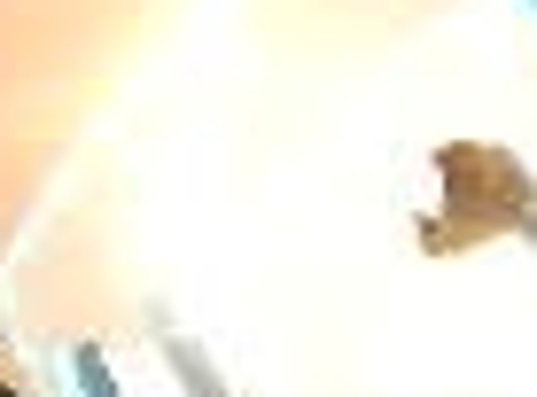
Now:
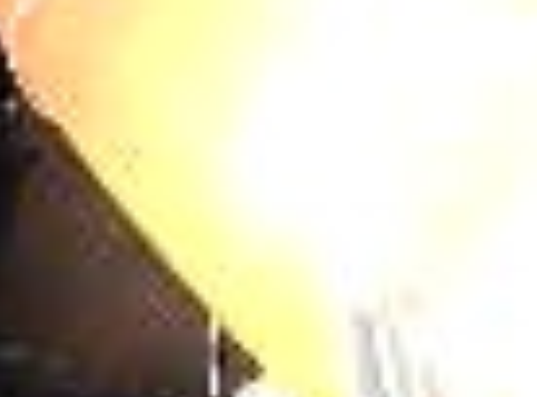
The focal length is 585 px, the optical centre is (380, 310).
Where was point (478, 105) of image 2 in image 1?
[83, 206]
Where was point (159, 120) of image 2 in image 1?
out of view
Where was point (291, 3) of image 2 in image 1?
[25, 144]
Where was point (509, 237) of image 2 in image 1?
[188, 277]
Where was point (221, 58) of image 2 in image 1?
out of view
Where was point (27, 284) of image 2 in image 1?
out of view
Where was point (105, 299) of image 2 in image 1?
out of view
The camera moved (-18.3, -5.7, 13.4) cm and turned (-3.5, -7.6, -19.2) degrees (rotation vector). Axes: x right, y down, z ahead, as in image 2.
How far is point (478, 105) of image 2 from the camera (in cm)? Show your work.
Match in image 1: (83, 206)
Lens distortion: too large to triangulate
Depth by eye ≈ 30.3 cm
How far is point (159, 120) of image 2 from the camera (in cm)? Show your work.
Match in image 1: out of view, so can't triangulate
Depth by eye ≈ 71.1 cm
